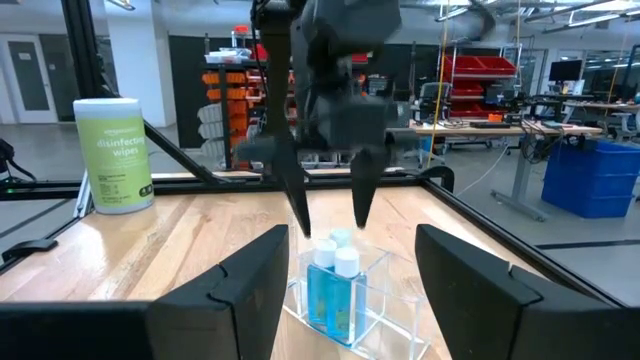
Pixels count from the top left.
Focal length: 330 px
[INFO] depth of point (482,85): 5.04 m.
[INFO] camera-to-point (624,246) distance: 2.31 m.
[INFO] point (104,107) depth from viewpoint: 0.56 m.
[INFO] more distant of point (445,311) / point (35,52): Point (35,52).
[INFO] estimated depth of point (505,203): 3.06 m.
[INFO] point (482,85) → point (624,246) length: 3.38 m.
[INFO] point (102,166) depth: 0.58 m.
